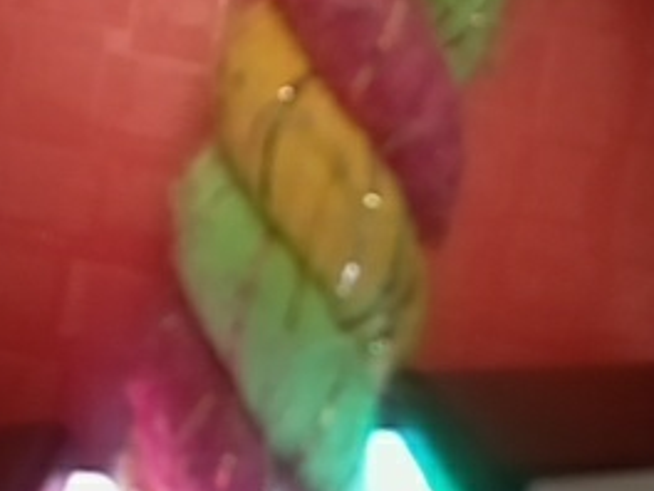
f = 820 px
Tell me the distance from the viewpoint to the point at (x=608, y=92).
=> It's roughly 65 mm from the lens.
Tell me how far into the scene the point at (x=573, y=229) sits, measured from the camera.
=> Around 66 mm.
The point at (x=509, y=90) — depth?
=> The depth is 64 mm.
how far away is the point at (x=561, y=256) from the camera in this shot
=> I'd say 66 mm.
Please compute the straight-line distance between the point at (x=608, y=92) and the point at (x=523, y=13).
=> About 9 mm, straight-line.
How far off is the point at (x=523, y=13) from whoever took this picture?
=> About 64 mm from the camera.
what depth is the point at (x=504, y=221) at
=> About 65 mm.
